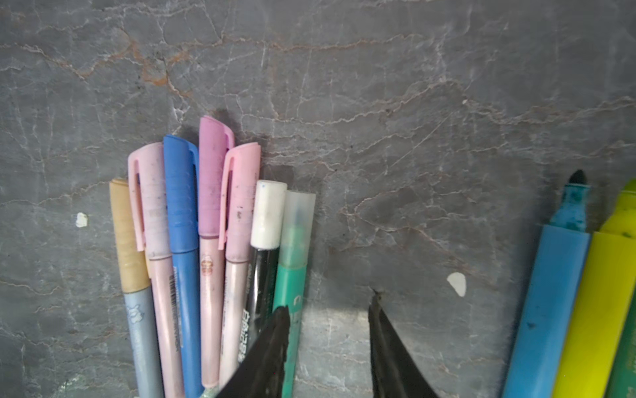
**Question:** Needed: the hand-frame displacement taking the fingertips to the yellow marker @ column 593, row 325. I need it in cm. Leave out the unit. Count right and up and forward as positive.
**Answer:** (+12.0, -0.8, +0.1)

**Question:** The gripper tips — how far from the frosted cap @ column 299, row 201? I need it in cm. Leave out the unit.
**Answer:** 5.1

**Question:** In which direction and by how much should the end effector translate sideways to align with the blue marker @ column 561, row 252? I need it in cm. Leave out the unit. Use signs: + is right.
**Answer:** +10.6

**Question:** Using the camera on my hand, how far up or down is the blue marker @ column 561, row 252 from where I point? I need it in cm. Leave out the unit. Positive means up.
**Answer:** +2.0

